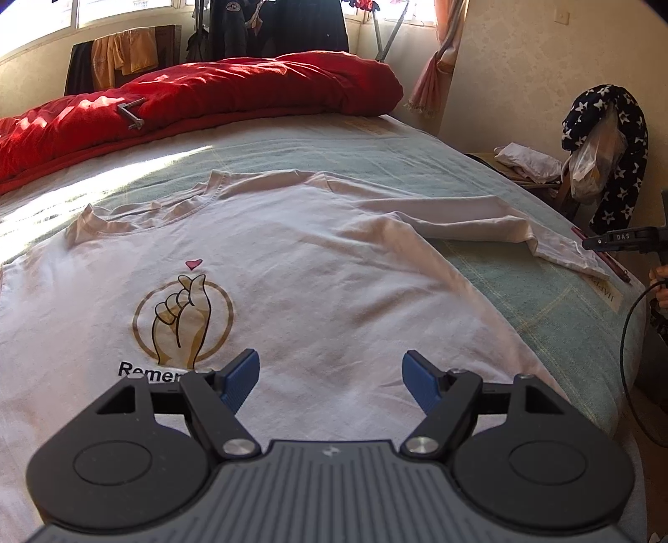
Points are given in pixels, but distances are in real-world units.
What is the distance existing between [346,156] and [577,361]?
1.486ft

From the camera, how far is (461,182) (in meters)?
0.51

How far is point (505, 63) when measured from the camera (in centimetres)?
118.9

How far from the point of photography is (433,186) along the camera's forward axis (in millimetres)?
467

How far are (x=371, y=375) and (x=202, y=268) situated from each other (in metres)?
0.16

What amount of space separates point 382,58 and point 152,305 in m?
2.53

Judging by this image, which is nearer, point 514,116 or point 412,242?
point 412,242

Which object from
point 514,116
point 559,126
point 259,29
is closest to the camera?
point 559,126

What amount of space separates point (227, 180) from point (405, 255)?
24.8 centimetres

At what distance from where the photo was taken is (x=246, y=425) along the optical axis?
16.1 cm

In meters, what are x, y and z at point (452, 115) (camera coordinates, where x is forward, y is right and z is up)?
(1.634, 0.760, 1.036)

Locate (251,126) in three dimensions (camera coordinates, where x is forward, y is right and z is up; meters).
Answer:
(0.608, -0.173, 0.340)

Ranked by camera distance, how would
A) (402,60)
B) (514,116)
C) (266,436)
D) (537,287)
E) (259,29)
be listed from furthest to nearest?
(402,60) → (259,29) → (514,116) → (537,287) → (266,436)

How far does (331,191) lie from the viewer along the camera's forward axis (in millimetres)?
374

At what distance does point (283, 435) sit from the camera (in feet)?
0.53

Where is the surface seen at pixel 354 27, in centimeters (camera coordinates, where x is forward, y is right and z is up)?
(205.5, 21.1, 223.0)

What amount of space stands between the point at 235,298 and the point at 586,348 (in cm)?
34.7

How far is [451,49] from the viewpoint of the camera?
4.679 ft

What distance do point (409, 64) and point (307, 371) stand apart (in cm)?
239.5

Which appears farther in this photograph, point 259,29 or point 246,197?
point 259,29

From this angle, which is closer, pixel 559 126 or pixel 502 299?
pixel 502 299

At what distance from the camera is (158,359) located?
181mm

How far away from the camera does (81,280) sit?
8.76 inches
